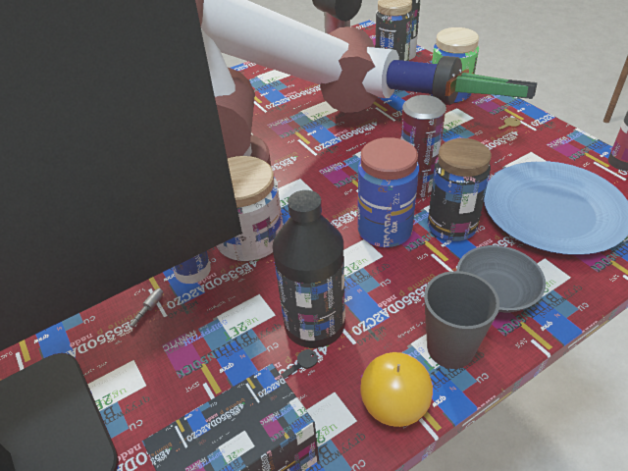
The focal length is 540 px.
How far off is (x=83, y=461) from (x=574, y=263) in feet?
1.89

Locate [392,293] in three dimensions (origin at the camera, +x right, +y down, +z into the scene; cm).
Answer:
(9.2, 6.8, 63.3)

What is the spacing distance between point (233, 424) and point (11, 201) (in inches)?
9.46

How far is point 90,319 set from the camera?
2.064 ft

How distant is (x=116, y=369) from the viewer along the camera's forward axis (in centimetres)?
57.9

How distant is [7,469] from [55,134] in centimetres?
31.6

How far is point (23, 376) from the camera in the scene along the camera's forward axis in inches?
22.33

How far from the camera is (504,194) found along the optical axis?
0.73 m

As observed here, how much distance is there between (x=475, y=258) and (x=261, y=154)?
0.34 meters

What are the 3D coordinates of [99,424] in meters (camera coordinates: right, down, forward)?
(-0.208, 0.183, 0.524)

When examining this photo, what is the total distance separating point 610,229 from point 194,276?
1.696ft

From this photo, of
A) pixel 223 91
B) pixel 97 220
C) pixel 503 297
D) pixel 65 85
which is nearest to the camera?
pixel 65 85

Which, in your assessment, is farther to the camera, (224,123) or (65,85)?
(224,123)

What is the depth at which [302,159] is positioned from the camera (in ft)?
2.72

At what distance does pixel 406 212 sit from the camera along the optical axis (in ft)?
2.12

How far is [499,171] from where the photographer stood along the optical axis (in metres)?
0.76

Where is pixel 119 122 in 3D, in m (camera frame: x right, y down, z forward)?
(-0.139, -0.081, 0.385)

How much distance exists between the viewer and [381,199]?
0.63 meters

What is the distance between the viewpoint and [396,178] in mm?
606

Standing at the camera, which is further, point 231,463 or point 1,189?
point 231,463

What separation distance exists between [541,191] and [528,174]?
3.3cm

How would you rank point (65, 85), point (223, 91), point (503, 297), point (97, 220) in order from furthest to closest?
1. point (223, 91)
2. point (503, 297)
3. point (97, 220)
4. point (65, 85)
